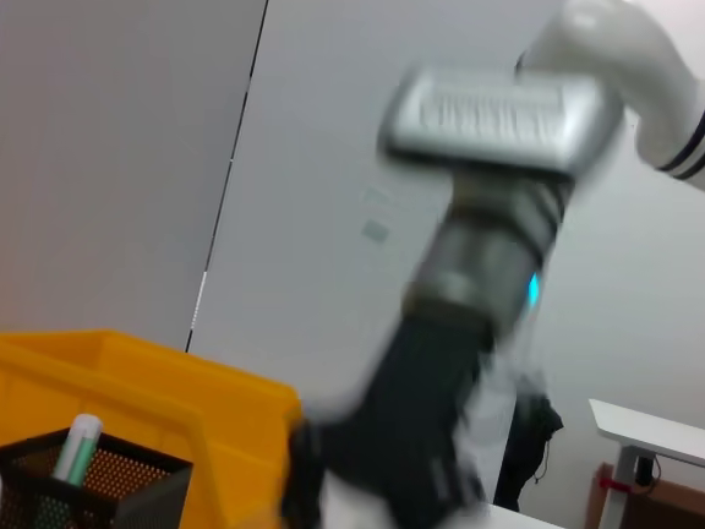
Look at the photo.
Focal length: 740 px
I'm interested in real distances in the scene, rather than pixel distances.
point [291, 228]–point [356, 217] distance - 7.8 centimetres.
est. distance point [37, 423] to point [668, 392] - 228.2 centimetres.
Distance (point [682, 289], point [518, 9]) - 183.4 centimetres.
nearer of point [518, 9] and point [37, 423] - Point [37, 423].
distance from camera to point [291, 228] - 87.4 centimetres.
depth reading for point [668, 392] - 239.7 centimetres.
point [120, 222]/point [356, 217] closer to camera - Point [120, 222].
